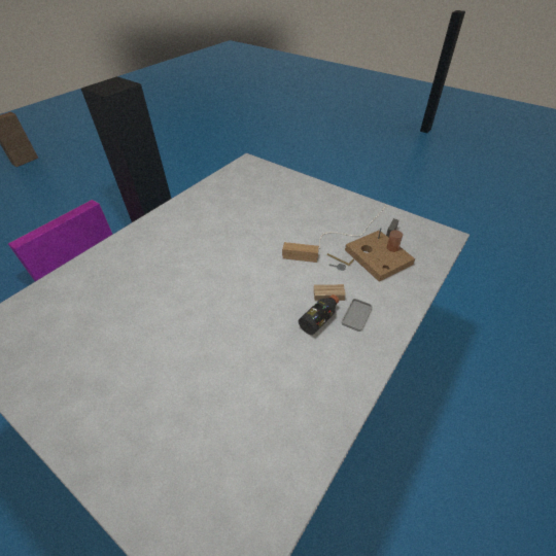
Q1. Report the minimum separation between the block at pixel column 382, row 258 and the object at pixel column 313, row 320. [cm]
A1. 17.3 cm

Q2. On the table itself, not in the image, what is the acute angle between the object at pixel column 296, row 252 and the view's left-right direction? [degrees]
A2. 10 degrees

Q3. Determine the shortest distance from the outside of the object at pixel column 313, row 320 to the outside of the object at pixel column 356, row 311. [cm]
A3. 2.6 cm

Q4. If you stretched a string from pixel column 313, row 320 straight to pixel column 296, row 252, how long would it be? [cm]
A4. 29.4 cm

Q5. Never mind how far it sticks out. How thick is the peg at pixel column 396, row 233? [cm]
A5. 4.0 cm

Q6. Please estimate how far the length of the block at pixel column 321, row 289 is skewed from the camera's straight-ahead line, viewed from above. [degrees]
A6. 90 degrees

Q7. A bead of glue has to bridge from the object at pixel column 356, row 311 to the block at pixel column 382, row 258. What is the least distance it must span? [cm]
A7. 10.7 cm

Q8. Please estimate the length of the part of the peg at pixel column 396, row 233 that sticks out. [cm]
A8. 6.0 cm

